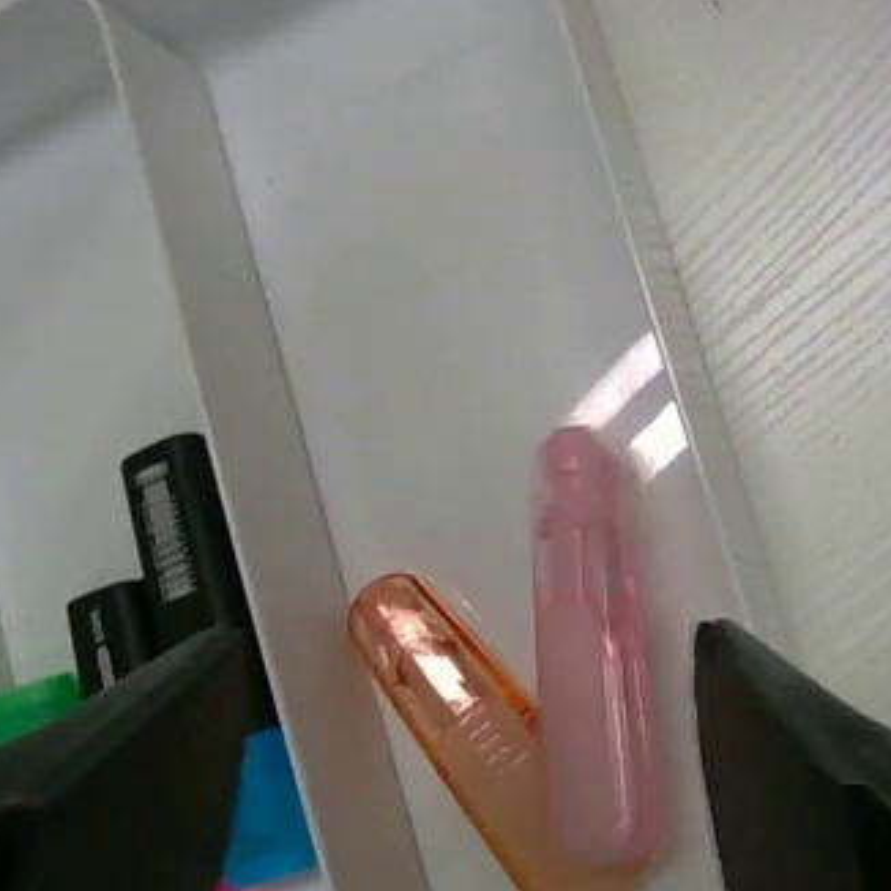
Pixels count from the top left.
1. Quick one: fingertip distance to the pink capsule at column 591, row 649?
roughly 73 mm
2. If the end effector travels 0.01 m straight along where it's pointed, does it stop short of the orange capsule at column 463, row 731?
yes
